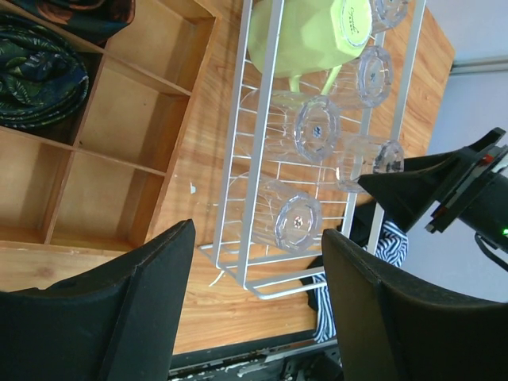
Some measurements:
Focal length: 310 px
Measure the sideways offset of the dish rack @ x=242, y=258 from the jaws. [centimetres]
left by 1.8 centimetres
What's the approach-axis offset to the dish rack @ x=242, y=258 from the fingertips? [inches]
2.8 inches
